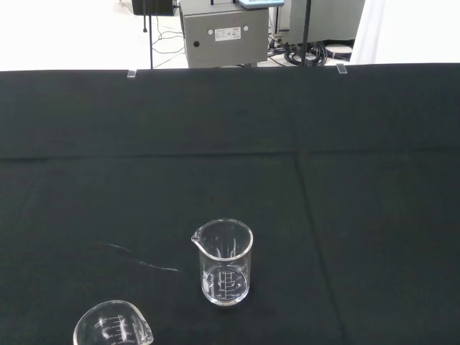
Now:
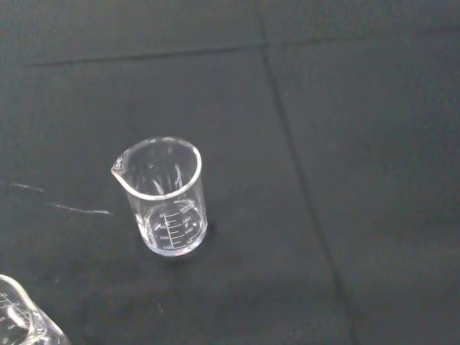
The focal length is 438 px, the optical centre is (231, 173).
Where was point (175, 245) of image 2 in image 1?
[227, 296]
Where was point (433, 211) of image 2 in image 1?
[419, 289]
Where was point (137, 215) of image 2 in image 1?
[204, 271]
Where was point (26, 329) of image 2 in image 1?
[129, 344]
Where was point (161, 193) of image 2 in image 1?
[222, 257]
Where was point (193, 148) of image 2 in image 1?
[248, 229]
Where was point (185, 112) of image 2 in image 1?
[234, 199]
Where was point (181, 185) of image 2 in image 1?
[235, 254]
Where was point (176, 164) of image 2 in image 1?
[234, 239]
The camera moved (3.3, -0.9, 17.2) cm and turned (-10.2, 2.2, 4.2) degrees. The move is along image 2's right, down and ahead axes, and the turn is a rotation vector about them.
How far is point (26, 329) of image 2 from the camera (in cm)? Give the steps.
Same point in image 1: (129, 344)
Lens distortion: small
With the camera's turn undone = (129, 344) rotated by (10.2, -2.2, -4.2) degrees = (126, 267)
Disparity in x = 126 - 26 = 100 px
Pixels from centre = 126 - 231 = -105 px
Depth = (focal length * move right - pixels from centre * move ahead) / disparity = (438 * 3.3 - (-105) * 17.2) / 100 = (1445.4 - (-1806)) / 100 = 3251.4 / 100 = 32.5 cm
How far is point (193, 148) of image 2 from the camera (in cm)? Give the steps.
Same point in image 1: (248, 229)
Lens distortion: small
With the camera's turn undone = (248, 229) rotated by (10.2, -2.2, -4.2) degrees = (232, 150)
Disparity in x = 232 - 193 = 39 px
Pixels from centre = 232 - 231 = 1 px
Depth = (focal length * move right - pixels from centre * move ahead) / disparity = (438 * 3.3 - 1 * 17.2) / 39 = (1445.4 - 17.2) / 39 = 1428.2 / 39 = 36.6 cm
